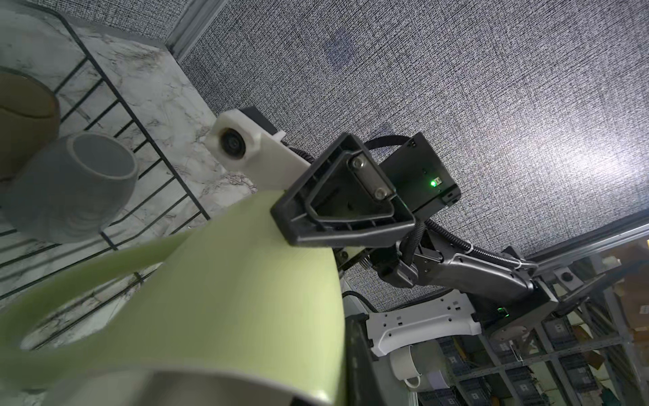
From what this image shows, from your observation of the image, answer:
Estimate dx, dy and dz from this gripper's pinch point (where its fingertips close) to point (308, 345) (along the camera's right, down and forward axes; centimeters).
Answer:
(-0.6, -1.7, -3.4)

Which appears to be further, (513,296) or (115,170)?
(513,296)

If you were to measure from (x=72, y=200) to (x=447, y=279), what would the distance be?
1.320ft

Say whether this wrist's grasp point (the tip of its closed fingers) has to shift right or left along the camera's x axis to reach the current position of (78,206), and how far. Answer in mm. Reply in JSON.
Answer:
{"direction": "left", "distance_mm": 244}

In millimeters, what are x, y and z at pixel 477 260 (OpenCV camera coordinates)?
(187, 63, 295)

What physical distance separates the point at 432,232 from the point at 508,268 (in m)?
0.135

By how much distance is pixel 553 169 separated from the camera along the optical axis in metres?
0.574

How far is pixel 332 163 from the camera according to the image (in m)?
0.111

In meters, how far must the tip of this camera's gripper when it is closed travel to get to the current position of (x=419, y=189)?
0.151

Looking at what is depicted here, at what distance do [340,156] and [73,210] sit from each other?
10.83 inches

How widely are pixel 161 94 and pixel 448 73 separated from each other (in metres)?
0.647

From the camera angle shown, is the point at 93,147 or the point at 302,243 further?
the point at 93,147

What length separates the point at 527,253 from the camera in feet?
2.182

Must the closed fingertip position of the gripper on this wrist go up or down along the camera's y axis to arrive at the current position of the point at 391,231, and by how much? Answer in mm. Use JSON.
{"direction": "up", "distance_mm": 40}

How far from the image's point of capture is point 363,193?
0.425ft

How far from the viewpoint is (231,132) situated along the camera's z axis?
16.2cm

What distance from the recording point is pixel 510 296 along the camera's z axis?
31.7cm

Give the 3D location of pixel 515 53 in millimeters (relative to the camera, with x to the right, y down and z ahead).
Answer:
(405, -324, 504)

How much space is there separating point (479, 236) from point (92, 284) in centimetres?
78.7

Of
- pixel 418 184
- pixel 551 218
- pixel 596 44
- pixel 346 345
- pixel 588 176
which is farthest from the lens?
pixel 551 218

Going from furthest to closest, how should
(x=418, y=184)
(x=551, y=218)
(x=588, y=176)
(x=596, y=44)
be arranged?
(x=551, y=218) → (x=588, y=176) → (x=596, y=44) → (x=418, y=184)

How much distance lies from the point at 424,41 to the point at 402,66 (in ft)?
0.206

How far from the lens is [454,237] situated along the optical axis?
300 millimetres

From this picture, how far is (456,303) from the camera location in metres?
0.400

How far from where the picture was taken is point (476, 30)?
501 millimetres

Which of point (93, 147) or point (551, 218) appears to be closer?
point (93, 147)

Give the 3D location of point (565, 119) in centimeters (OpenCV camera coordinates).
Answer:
(54.4, -19.8, 53.1)
